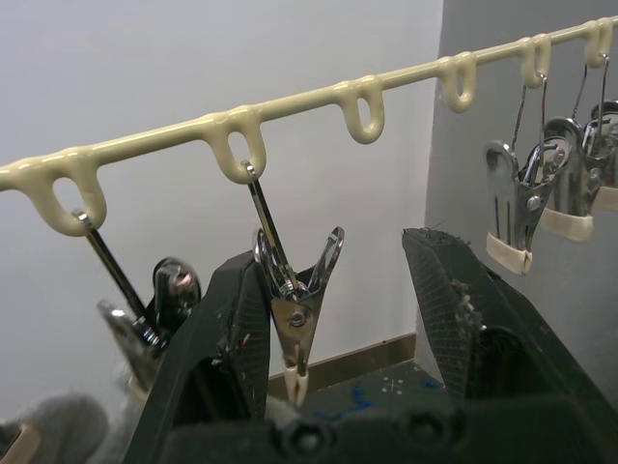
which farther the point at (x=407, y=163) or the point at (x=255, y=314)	the point at (x=407, y=163)
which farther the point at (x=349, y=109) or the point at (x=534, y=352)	the point at (x=349, y=109)
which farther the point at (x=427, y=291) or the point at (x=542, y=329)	the point at (x=427, y=291)
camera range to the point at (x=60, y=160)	10.7cm
